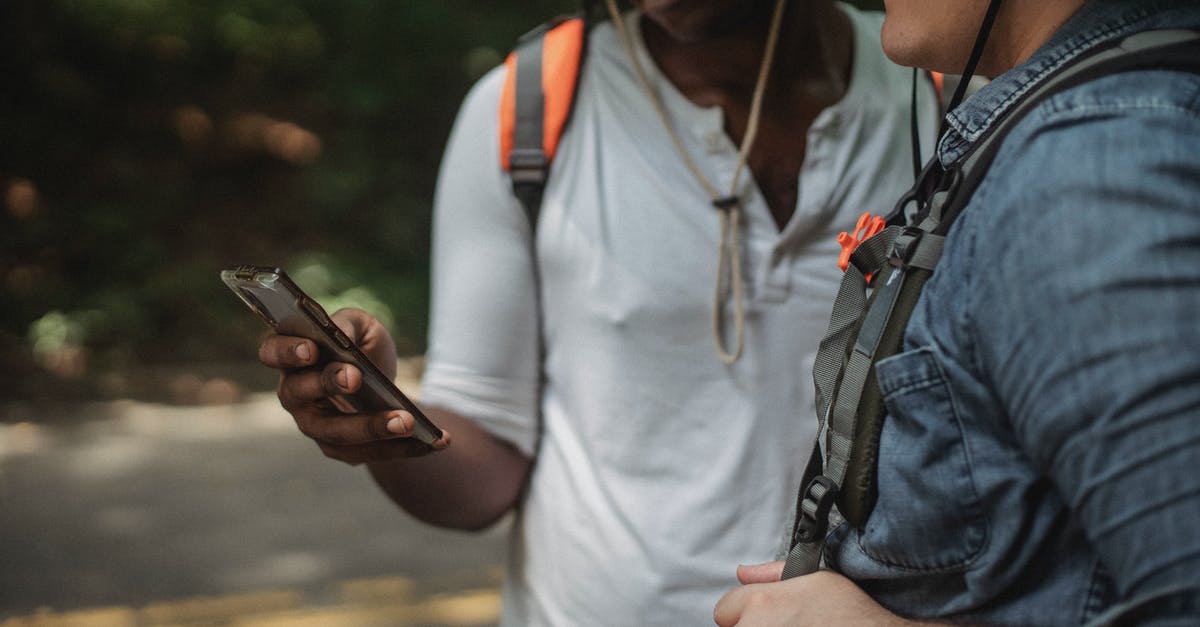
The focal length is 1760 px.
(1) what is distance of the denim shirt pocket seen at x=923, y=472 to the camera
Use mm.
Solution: approximately 996 mm
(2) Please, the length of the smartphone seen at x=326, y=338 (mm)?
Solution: approximately 174 mm
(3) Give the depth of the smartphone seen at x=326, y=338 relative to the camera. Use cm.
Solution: approximately 116.9 cm
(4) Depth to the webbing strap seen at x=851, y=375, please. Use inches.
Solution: approximately 40.8 in
